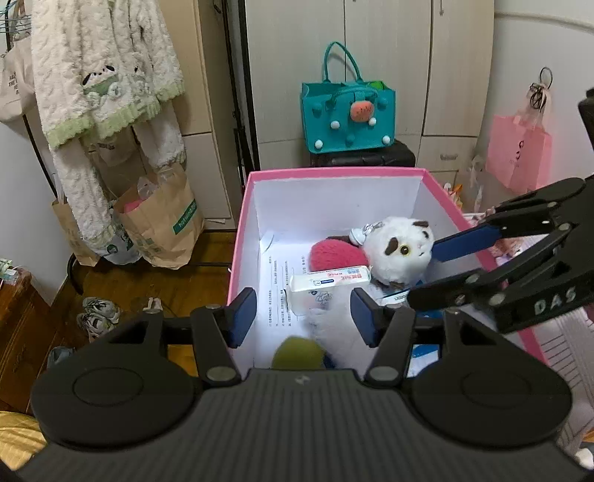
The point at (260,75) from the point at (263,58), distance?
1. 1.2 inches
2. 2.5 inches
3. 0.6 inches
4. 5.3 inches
2
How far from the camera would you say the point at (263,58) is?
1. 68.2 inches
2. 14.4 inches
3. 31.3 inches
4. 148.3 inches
3
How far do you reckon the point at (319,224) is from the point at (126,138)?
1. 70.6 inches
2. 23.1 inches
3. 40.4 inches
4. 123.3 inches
3
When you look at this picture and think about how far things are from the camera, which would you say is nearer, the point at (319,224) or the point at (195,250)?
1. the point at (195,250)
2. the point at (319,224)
2
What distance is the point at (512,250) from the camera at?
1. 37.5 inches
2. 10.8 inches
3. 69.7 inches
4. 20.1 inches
2
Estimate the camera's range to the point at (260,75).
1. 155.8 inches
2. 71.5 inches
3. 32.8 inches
3
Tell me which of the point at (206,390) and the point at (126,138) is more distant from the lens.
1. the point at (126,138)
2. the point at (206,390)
1
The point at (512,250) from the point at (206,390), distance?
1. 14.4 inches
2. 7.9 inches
1
